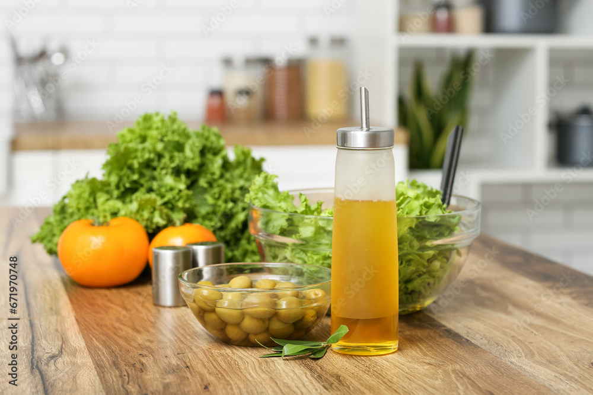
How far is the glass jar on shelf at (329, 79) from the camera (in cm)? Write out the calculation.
Endpoints: (326, 37), (326, 121)
Actual size ≈ 38.3 cm
Size in the image = 121 - 37 = 84 px
Focal length ≈ 610 px
Depth = focal length · actual size / size in the image = 610 · 38.3 / 84 = 278.1 cm
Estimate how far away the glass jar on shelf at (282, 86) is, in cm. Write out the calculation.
Endpoints: (290, 59), (292, 120)
Actual size ≈ 27.9 cm
Size in the image = √((292 - 290)² + (120 - 59)²) = 61 px
Depth = focal length · actual size / size in the image = 610 · 27.9 / 61 = 279.0 cm
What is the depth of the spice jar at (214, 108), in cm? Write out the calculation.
Endpoints: (215, 88), (215, 123)
Actual size ≈ 15.5 cm
Size in the image = 123 - 88 = 35 px
Depth = focal length · actual size / size in the image = 610 · 15.5 / 35 = 270.1 cm
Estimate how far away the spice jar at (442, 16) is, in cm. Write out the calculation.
Endpoints: (442, 0), (444, 32)
Actual size ≈ 13.7 cm
Size in the image = √((444 - 442)² + (32 - 0)²) = 32 px
Depth = focal length · actual size / size in the image = 610 · 13.7 / 32 = 261.2 cm
